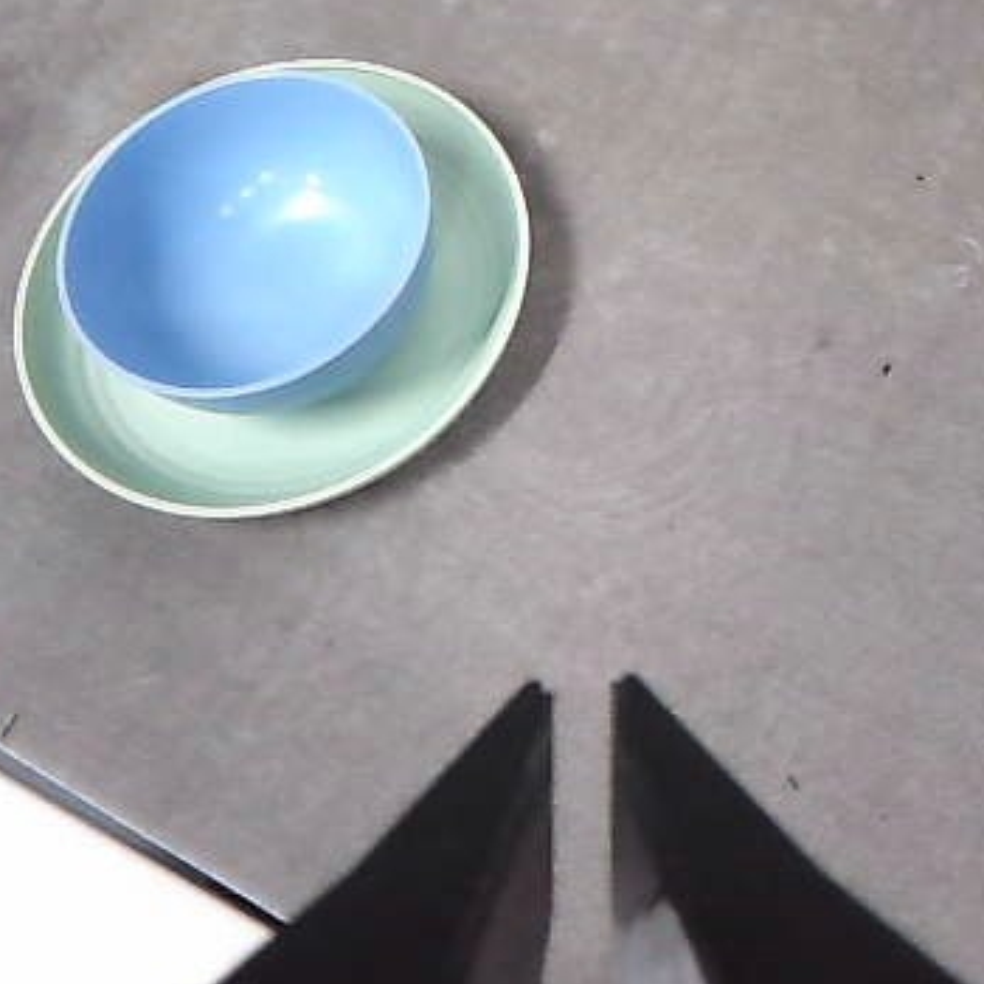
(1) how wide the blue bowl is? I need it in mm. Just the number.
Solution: 129
